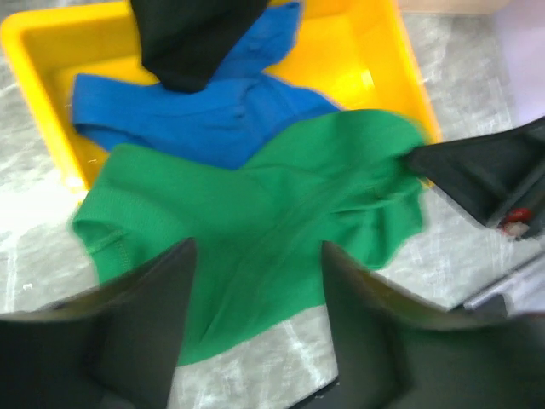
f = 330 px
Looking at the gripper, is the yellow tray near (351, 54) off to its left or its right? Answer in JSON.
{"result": "right"}
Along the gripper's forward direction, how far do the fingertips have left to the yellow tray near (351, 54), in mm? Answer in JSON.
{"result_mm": 332}
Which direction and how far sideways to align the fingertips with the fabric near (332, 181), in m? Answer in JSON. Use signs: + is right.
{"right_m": 0.054}
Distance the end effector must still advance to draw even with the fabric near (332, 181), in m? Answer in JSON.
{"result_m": 0.108}
